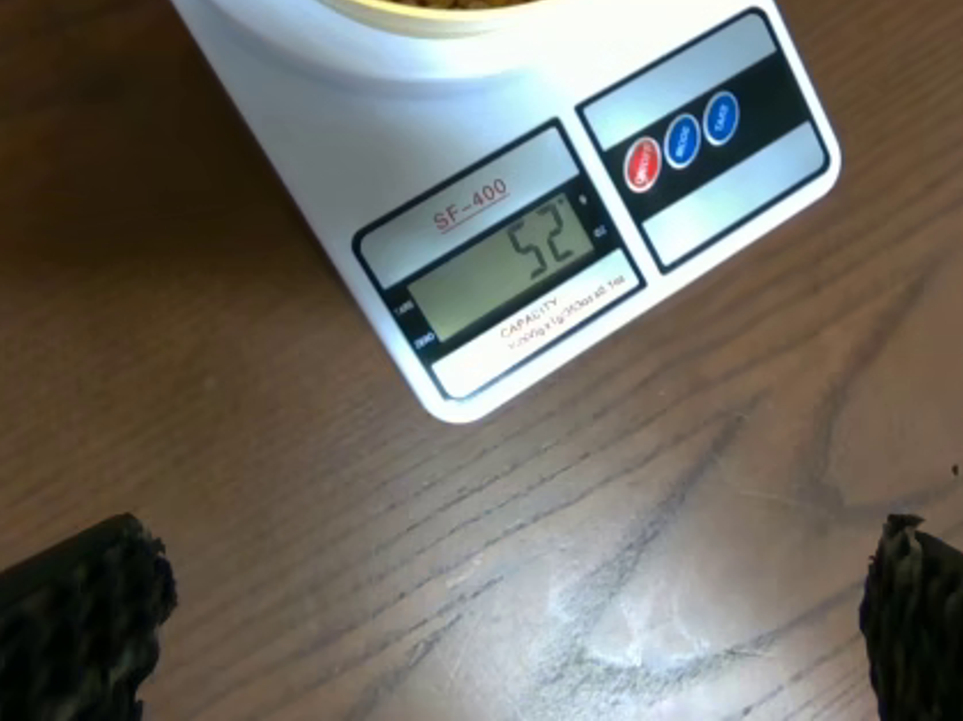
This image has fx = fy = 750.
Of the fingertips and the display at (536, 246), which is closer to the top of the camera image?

the display at (536, 246)

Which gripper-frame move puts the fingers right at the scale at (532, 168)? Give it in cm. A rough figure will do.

0 cm to the right, 2 cm up and 13 cm forward

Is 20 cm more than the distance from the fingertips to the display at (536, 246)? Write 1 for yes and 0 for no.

1

